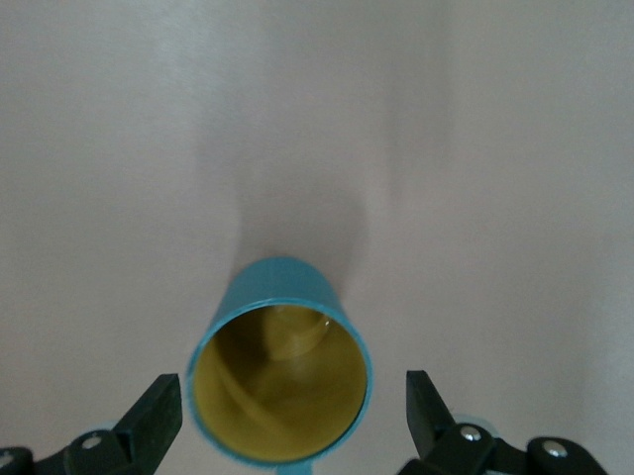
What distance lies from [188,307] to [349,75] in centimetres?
18.5

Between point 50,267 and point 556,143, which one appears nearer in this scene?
point 50,267

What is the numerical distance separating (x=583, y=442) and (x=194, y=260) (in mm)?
336

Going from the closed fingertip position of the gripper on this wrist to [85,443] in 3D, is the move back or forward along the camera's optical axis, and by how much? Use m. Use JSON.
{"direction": "back", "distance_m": 0.062}

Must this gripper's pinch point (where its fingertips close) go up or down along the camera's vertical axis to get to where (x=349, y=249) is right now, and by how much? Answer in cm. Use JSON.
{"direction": "up", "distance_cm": 5.2}

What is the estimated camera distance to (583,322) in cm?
29.1

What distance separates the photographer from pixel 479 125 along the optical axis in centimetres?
25.7

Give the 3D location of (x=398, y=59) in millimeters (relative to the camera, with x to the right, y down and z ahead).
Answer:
(51, -115, 244)

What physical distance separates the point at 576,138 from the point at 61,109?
1.105ft

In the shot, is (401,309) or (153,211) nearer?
(153,211)

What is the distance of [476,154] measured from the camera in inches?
10.23

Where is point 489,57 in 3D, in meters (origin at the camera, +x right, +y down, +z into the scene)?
(0.112, -0.119, 0.249)

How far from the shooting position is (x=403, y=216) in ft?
0.860

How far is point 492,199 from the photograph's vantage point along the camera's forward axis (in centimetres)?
26.7

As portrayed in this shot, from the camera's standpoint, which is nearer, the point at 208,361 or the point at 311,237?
the point at 208,361

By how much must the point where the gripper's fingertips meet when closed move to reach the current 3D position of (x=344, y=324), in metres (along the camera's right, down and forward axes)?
(0.023, -0.016, 0.031)

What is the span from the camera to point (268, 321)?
0.842ft

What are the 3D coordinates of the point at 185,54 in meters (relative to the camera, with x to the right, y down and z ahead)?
(-0.081, -0.112, 0.231)

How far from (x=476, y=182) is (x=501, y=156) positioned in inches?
0.96

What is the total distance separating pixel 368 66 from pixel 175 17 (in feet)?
0.394

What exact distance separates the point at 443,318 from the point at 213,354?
0.163 meters

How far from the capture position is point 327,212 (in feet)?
0.841

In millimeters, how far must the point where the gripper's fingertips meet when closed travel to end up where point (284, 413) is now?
59

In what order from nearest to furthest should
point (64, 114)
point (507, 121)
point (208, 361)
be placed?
1. point (208, 361)
2. point (64, 114)
3. point (507, 121)

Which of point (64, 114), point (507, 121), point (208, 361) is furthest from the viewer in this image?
point (507, 121)

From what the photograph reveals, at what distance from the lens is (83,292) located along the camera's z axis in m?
0.249

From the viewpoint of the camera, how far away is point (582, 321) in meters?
0.291
